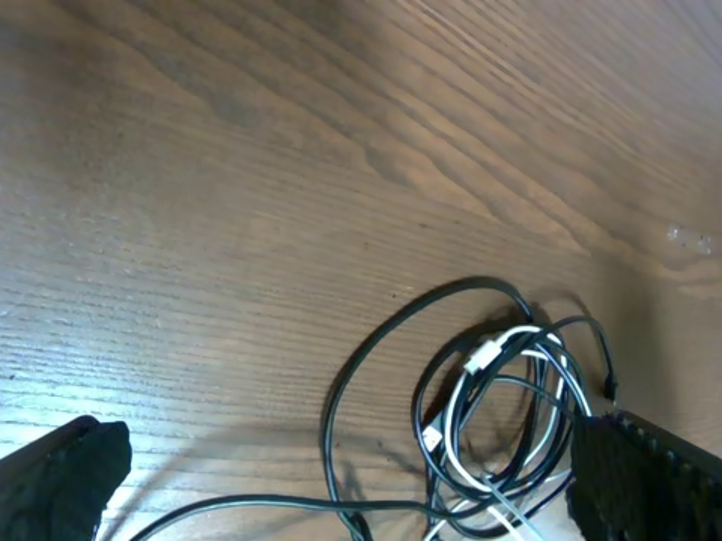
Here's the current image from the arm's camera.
<question>Does pixel 637,188 or pixel 543,35 sit farther from the camera? Answer in a sentence.</question>
<answer>It's pixel 637,188.</answer>
<question>What depth does the camera see pixel 531,382 at? Answer in a sentence.</question>
<answer>Its depth is about 335mm.</answer>
<question>From the camera, how far is pixel 370,505? Tell me briefly.</question>
<answer>276mm, roughly.</answer>
